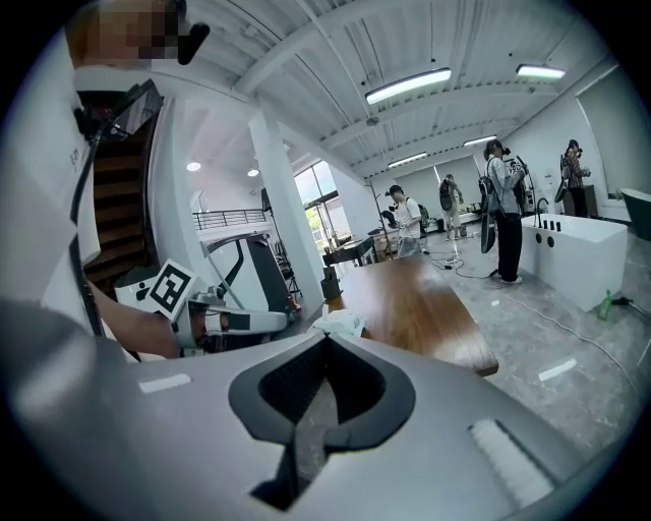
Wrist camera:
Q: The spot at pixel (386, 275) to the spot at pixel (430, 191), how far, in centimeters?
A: 498.3 cm.
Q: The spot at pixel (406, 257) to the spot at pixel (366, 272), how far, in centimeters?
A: 32.1 cm.
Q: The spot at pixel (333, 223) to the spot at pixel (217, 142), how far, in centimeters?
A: 515.2 cm.
